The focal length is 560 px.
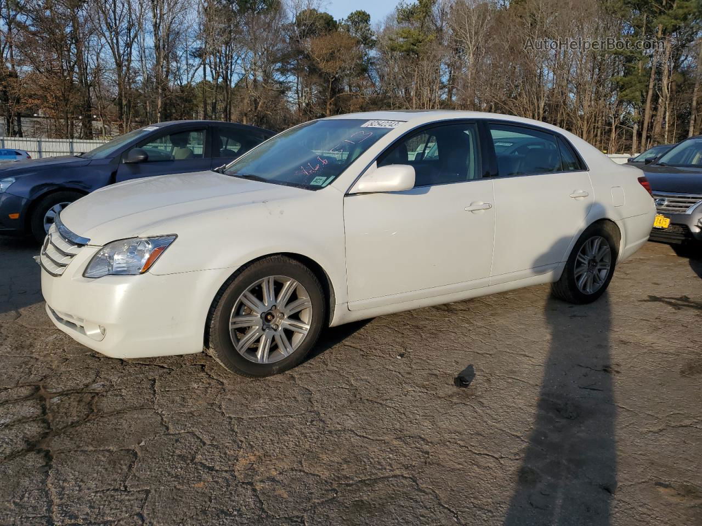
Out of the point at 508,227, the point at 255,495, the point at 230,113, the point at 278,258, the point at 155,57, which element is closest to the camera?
the point at 255,495

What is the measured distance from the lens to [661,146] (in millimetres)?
14773

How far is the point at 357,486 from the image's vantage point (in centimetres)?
242

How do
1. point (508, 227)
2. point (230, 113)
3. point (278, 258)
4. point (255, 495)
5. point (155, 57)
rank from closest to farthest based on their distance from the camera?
1. point (255, 495)
2. point (278, 258)
3. point (508, 227)
4. point (155, 57)
5. point (230, 113)

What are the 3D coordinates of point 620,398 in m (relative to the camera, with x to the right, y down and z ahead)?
(1.55, 0.78, 3.25)

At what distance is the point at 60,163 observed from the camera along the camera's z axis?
685 centimetres

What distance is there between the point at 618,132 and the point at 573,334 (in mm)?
44055

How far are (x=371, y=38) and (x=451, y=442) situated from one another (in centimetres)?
5086

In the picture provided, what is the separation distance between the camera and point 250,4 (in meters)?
41.4

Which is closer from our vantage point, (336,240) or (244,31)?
(336,240)

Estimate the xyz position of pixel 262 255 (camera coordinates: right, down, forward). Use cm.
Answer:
(-50, -4, 317)

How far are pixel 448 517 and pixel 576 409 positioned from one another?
4.09ft

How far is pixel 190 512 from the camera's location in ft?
7.30

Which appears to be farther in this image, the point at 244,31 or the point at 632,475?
the point at 244,31

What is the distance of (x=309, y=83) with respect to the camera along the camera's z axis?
4372 centimetres

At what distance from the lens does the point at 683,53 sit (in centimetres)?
3841

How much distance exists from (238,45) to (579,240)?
1602 inches

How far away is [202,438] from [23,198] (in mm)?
5045

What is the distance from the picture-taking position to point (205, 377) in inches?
134

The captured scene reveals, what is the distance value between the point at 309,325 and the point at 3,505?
175cm

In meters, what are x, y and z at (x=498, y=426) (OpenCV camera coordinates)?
(0.77, 0.85, 2.92)

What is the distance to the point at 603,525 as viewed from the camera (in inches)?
86.5

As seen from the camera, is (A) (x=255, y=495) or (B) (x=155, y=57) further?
(B) (x=155, y=57)
